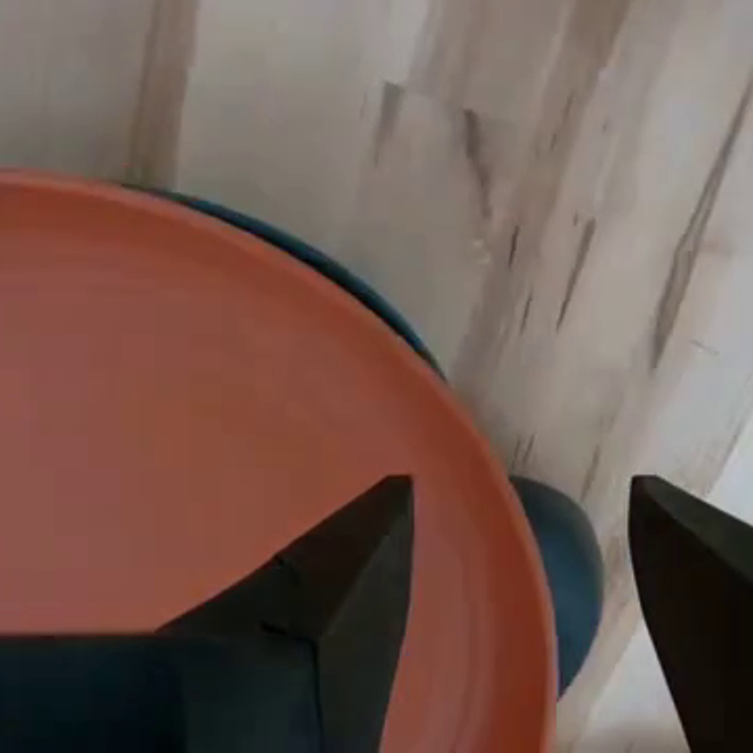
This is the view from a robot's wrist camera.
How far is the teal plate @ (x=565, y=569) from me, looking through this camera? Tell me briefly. Around 20.6 cm.
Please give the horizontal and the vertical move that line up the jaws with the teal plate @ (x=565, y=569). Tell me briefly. Correction is 2.2 cm to the right and 7.1 cm down.
